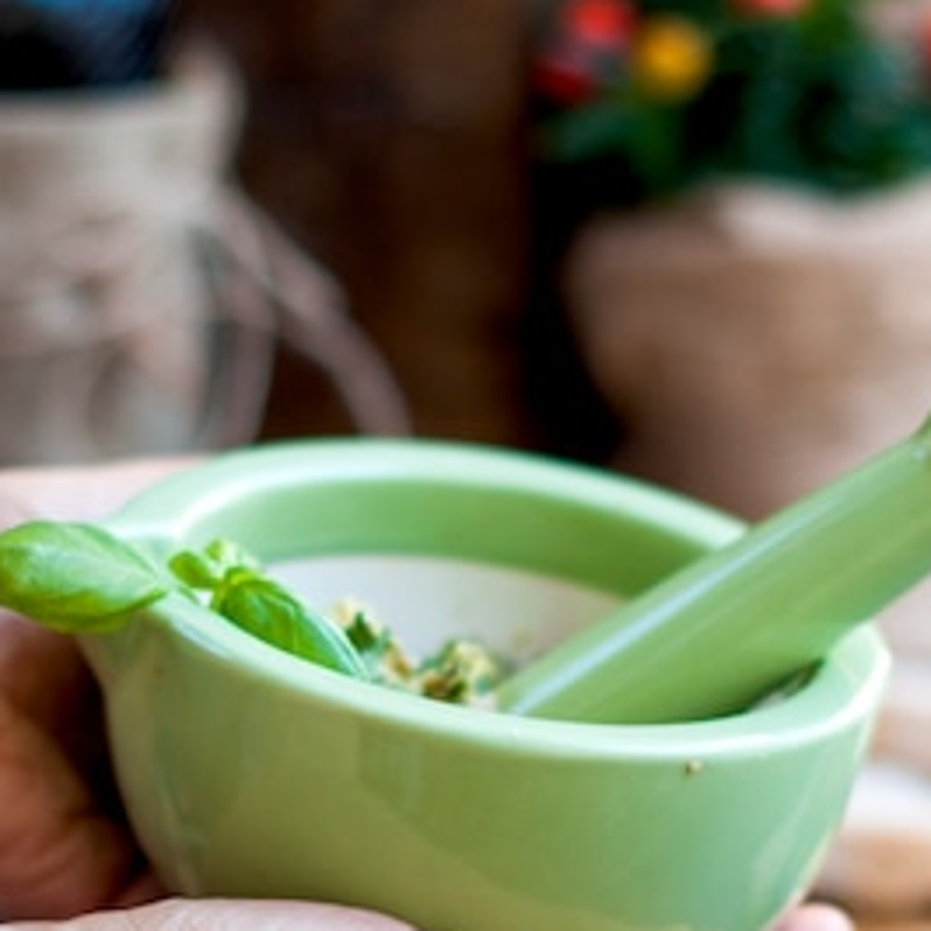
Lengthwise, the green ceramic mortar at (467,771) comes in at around 13 centimetres.
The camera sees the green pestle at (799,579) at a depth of 68 centimetres.
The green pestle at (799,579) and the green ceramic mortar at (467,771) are 8 centimetres apart.
